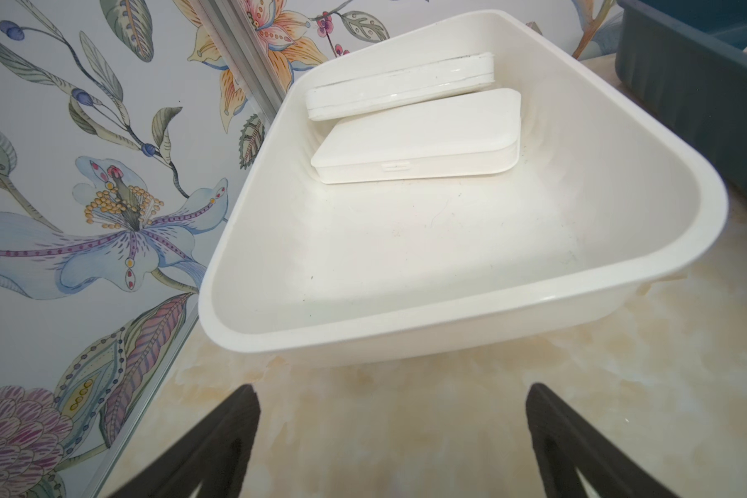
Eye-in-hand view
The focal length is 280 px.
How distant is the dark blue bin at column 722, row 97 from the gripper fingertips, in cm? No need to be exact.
24
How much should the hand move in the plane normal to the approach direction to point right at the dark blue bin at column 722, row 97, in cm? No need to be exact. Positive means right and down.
[19, -9]
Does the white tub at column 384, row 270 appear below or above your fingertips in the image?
above
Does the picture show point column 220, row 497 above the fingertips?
no
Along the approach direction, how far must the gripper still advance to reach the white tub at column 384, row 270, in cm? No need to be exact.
12
